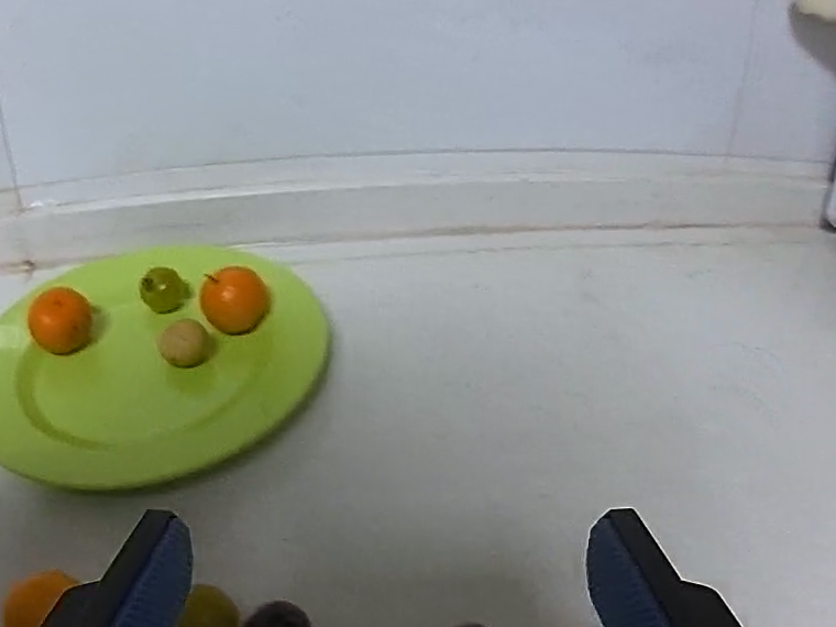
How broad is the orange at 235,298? around 41 millimeters
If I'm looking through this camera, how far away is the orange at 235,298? around 383 millimeters
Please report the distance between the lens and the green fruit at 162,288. around 405 millimeters
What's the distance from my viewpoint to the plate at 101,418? around 340 millimeters
